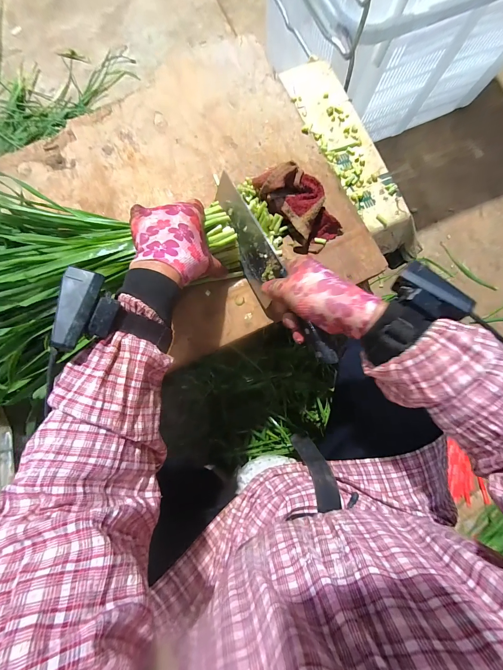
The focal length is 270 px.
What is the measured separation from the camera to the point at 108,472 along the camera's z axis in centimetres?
20.7

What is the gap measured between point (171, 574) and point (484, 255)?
3.635ft

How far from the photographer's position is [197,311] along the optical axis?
0.398 m

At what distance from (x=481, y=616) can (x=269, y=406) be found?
482 millimetres

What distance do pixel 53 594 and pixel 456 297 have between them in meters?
0.360

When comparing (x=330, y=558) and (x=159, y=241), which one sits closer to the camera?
(x=330, y=558)

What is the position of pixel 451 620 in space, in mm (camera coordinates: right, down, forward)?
(115, 163, 154)

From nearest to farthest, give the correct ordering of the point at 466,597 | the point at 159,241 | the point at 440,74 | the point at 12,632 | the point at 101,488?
the point at 12,632
the point at 466,597
the point at 101,488
the point at 159,241
the point at 440,74

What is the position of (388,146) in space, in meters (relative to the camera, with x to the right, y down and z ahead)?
(0.479, -0.658, 0.937)

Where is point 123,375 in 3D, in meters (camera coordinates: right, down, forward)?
(-0.108, 0.034, 0.226)

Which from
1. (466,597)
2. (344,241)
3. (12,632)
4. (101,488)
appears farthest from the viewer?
(344,241)

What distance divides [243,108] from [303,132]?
110 mm

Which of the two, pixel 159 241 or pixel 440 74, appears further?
pixel 440 74

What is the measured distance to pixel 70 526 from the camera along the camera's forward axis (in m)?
0.171

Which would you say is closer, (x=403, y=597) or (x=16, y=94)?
(x=403, y=597)

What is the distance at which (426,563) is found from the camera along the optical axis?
19.4 cm

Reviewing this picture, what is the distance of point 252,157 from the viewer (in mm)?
445

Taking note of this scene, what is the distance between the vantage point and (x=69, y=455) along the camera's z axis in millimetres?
199

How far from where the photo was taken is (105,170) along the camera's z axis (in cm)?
42.9

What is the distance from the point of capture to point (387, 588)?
0.581ft

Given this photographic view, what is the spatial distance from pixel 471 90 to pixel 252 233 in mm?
1084

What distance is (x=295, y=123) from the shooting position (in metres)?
0.453

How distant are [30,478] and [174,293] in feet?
0.591
